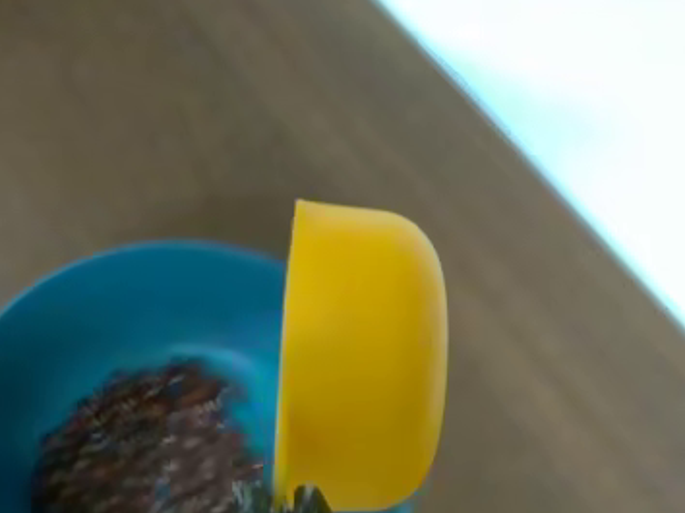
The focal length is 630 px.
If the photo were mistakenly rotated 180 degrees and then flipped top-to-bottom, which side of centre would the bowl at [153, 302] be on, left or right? right
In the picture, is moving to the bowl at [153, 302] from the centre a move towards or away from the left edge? towards
